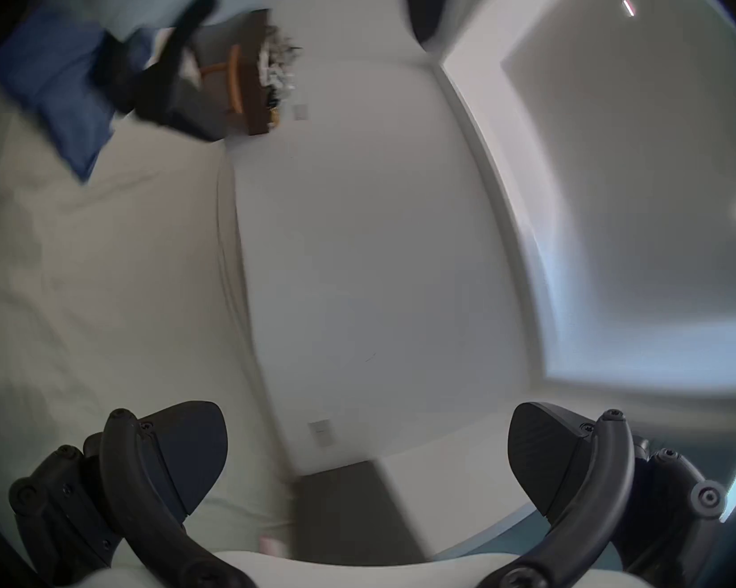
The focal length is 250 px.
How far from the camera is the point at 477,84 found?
1779 mm

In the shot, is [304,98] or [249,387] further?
[304,98]

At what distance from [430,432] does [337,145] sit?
80.57 inches

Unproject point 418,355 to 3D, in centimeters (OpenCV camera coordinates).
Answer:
(30.9, 38.1, 150.8)

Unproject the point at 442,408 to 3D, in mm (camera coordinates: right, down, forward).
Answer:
(485, 747, 1497)

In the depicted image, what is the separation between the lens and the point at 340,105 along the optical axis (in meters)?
1.606

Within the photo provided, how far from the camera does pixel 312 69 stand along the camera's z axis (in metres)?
1.589

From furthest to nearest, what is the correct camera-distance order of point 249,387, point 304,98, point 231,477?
point 304,98
point 249,387
point 231,477

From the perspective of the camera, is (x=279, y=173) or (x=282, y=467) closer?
(x=282, y=467)

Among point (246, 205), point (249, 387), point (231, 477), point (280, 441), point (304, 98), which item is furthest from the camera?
point (304, 98)

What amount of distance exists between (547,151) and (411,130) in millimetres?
1139

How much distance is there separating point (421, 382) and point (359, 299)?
0.650 m

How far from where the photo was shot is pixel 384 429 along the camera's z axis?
141.7cm

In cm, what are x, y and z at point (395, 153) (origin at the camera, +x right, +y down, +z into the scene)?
(20.1, -102.5, 164.5)

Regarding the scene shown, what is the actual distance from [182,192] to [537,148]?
238.9cm

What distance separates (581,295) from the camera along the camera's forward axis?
4.993 feet

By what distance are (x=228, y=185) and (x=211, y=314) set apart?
839 millimetres

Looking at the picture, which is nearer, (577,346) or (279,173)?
(279,173)

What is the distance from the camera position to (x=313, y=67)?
1593 millimetres

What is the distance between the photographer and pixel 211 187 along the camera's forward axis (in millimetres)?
937

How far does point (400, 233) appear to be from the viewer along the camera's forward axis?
157.6 cm

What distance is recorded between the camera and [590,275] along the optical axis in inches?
55.79

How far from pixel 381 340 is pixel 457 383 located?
597 mm
